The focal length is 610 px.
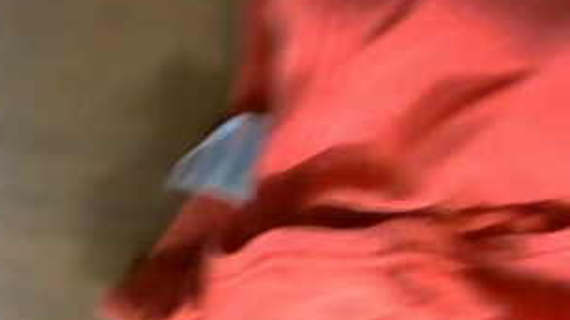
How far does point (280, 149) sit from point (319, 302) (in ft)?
0.192

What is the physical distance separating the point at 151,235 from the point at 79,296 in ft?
0.142

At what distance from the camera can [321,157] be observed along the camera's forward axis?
184 mm

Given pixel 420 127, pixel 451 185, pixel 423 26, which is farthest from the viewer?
pixel 451 185

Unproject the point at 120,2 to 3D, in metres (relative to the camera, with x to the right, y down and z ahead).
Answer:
(-0.048, -0.046, 0.175)

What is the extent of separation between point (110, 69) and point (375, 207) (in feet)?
0.302

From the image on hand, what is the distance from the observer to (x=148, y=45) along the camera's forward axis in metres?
0.183

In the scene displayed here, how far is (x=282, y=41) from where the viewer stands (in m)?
0.152

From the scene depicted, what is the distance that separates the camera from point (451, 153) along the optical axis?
18.1cm

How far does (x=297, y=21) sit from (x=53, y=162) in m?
0.104

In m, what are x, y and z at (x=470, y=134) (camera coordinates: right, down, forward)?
(0.053, -0.007, 0.177)

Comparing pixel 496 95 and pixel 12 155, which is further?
pixel 12 155

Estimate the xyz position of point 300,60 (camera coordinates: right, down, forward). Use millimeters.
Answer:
(4, -25, 152)

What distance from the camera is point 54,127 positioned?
193mm

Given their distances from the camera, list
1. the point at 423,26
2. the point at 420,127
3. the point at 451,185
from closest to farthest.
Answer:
the point at 423,26 → the point at 420,127 → the point at 451,185

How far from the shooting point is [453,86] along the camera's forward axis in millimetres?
162

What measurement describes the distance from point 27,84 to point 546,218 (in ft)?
0.578

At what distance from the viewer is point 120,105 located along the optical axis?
0.629ft

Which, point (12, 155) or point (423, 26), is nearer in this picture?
point (423, 26)

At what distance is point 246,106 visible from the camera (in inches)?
7.60

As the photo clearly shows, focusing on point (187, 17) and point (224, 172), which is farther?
point (224, 172)

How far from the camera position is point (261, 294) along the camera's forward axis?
194 millimetres

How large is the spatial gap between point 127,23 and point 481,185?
12.4 cm
